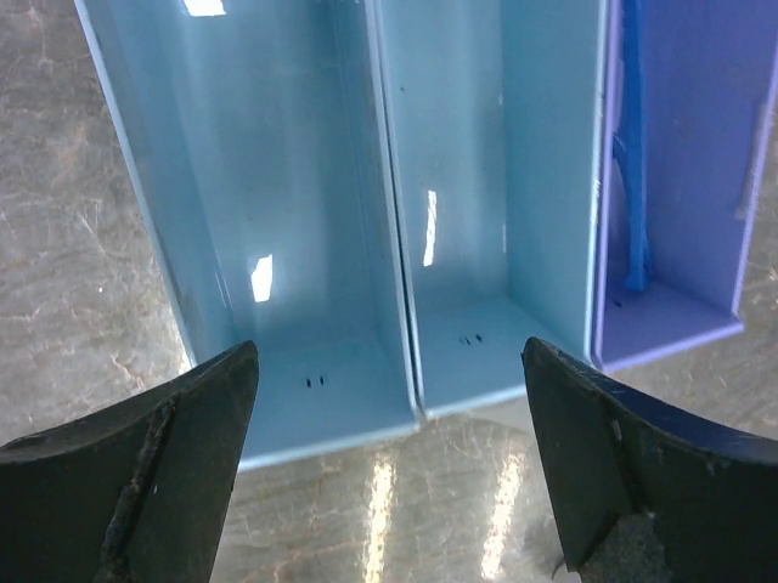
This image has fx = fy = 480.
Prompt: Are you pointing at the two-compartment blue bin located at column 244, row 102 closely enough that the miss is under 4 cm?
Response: No.

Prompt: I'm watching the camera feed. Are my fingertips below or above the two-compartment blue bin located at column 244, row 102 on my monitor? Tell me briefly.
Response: In the picture, the fingertips are below the two-compartment blue bin located at column 244, row 102.

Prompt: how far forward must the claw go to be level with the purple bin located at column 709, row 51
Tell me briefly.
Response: I'd say 11.8 cm.

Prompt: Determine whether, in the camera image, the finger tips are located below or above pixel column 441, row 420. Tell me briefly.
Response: The finger tips appear above pixel column 441, row 420 in the camera image.

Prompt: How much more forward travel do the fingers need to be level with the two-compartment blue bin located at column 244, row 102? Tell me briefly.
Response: 10.4 cm ahead.

